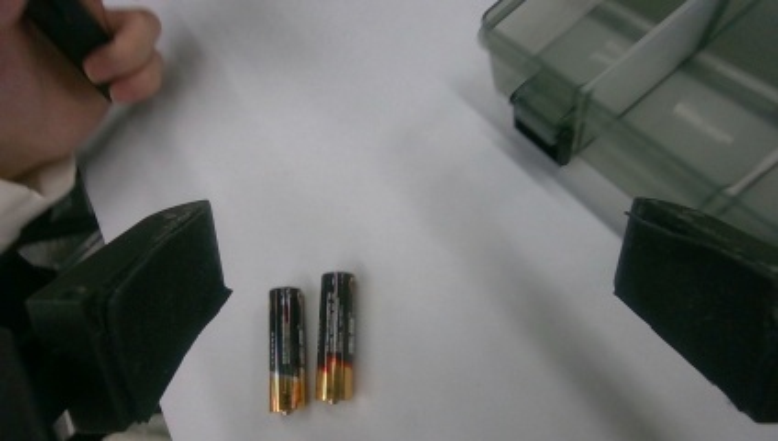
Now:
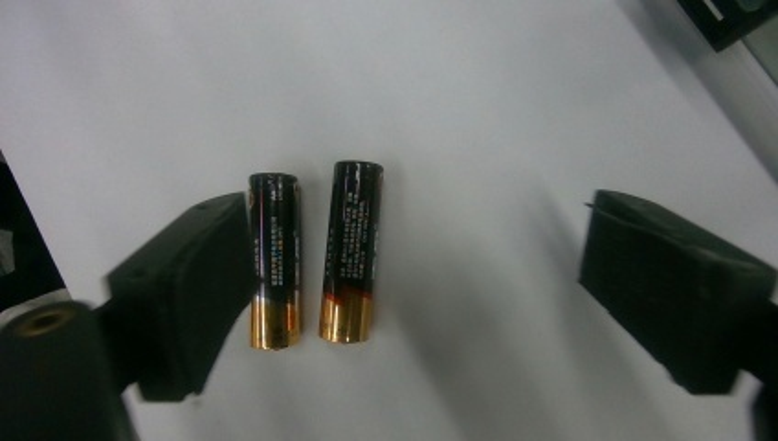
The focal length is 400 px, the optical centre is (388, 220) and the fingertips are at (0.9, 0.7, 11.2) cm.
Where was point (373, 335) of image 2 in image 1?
[357, 397]
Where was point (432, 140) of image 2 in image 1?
[387, 252]
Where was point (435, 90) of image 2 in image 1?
[387, 219]
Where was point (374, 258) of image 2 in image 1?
[351, 337]
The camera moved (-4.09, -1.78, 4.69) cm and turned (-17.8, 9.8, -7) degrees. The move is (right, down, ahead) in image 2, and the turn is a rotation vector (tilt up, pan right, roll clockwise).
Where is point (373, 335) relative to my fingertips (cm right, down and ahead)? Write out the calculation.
Match in image 1: (357, 397)
Lens distortion: small
Without the rotation = (357, 397) rotated by (17.8, -9.8, 7) degrees = (278, 257)
Parallax in x = 278 − 373 = -95 px
Pixels from centre = 278 − 388 = -110 px
Depth = (focal length × move right − pixels from centre × move ahead) / parallax = (400 × (-4.09) − (-110) × 4.69) / (-95) = (-1636 − (-515.9)) / (-95) = -1120.1 / (-95) = 11.8 cm
Right of the camera = (x − centre x) × depth / focal length = (373 − 388) × 11.8 / 400 = -0.4 cm
Down from the camera = (y − centre y) × depth / focal length = (335 − 220) × 11.8 / 400 = 3.4 cm
From the fingertips = (right, down, depth) − fingertips = (-0.4, 3.4, 11.8) − (0.9, 0.7, 11.2) = (-1.3, 2.7, 0.6) cm
Between the fingers? no
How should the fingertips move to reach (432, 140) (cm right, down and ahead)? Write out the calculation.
Match in image 1: (387, 252)
Lens distortion: small
Without the rotation = (387, 252) rotated by (17.8, -9.8, 7) degrees = (320, 121)
Parallax in x = 320 − 432 = -112 px
Pixels from centre = 320 − 388 = -68 px
Depth = (focal length × move right − pixels from centre × move ahead) / parallax = (400 × (-4.09) − (-68) × 4.69) / (-112) = (-1636 − (-318.92)) / (-112) = -1317.08 / (-112) = 11.8 cm
Right of the camera = (x − centre x) × depth / focal length = (432 − 388) × 11.8 / 400 = 1.3 cm
Down from the camera = (y − centre y) × depth / focal length = (140 − 220) × 11.8 / 400 = -2.4 cm
From the fingertips = (right, down, depth) − fingertips = (1.3, -2.4, 11.8) − (0.9, 0.7, 11.2) = (0.4, -3.1, 0.6) cm
Between the fingers? no
